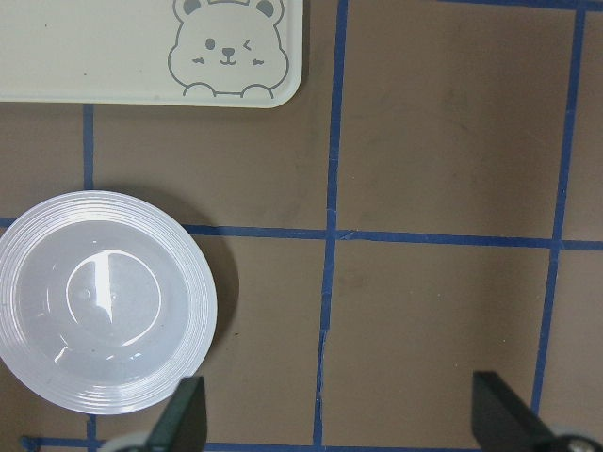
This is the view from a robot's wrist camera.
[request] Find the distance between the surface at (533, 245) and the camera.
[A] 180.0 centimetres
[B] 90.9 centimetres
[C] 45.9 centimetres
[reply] [C] 45.9 centimetres
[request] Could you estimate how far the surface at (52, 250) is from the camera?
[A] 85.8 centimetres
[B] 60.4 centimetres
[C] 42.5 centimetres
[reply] [C] 42.5 centimetres
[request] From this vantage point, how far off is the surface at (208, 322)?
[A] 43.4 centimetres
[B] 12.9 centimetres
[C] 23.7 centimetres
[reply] [A] 43.4 centimetres
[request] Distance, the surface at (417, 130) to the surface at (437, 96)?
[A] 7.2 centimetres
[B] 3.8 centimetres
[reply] [B] 3.8 centimetres
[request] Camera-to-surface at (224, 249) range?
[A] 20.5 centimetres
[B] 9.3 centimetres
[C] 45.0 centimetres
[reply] [C] 45.0 centimetres
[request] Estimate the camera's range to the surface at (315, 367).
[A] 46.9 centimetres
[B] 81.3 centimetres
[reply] [A] 46.9 centimetres
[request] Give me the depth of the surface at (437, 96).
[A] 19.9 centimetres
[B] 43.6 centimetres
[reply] [B] 43.6 centimetres
